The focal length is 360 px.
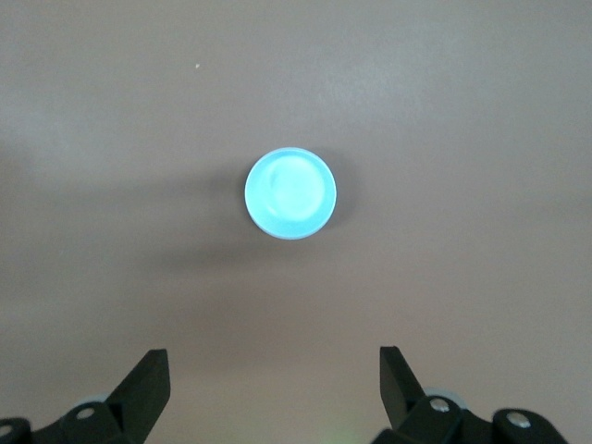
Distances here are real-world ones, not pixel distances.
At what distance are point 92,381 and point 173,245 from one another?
0.293m

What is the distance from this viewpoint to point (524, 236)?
0.521 m

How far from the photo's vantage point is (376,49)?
463mm

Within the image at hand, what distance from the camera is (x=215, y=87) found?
0.480 meters

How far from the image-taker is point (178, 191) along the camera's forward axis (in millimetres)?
517

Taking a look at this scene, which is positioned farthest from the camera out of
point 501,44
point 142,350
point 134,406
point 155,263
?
point 142,350

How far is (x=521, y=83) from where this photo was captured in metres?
0.468

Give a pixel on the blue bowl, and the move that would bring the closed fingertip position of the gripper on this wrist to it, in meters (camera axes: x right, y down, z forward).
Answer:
(289,195), offset (-0.001, -0.099, 0.348)

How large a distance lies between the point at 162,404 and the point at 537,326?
0.606m

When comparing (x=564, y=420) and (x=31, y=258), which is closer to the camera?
(x=31, y=258)

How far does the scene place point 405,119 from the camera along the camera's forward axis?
0.484 meters

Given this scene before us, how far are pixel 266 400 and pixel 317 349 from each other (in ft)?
0.432

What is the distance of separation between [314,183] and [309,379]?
328 millimetres

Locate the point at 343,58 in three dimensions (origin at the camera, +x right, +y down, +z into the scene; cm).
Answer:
(5.9, -21.6, 46.7)

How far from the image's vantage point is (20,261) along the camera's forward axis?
1.808 ft

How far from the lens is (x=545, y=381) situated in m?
0.582

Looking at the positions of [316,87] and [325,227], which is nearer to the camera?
[316,87]

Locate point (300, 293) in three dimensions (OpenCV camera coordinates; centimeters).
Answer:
(0.3, 10.8, 55.4)
